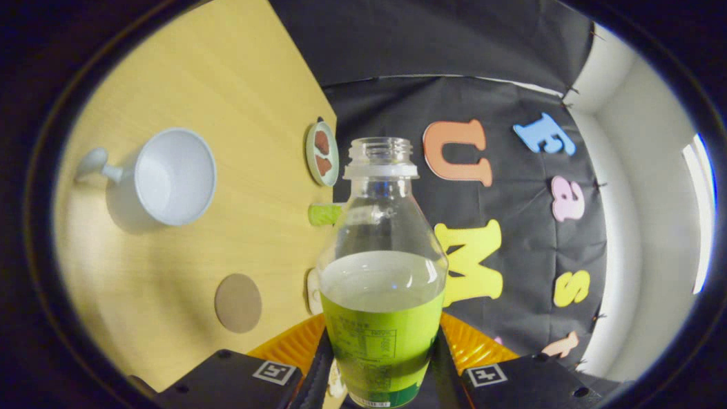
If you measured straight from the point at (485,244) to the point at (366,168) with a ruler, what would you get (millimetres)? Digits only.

770

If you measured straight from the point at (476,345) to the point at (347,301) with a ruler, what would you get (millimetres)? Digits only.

71

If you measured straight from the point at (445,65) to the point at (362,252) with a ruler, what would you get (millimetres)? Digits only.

1069

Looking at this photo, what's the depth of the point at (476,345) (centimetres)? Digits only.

7.7

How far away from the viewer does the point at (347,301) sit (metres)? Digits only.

0.084

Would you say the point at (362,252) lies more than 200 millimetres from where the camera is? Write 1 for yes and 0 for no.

0

